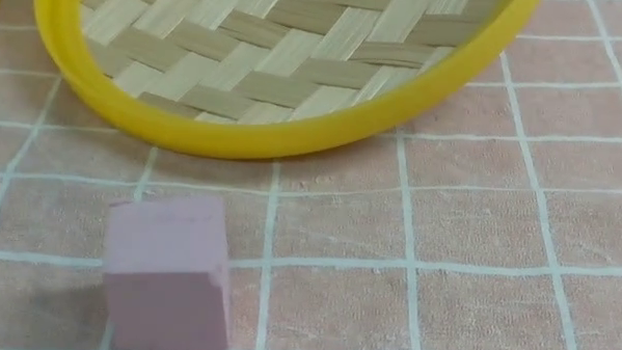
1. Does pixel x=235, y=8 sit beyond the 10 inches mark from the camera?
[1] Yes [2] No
[1]
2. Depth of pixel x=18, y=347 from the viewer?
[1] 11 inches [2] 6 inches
[1]
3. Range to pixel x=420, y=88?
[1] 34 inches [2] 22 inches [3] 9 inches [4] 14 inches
[4]
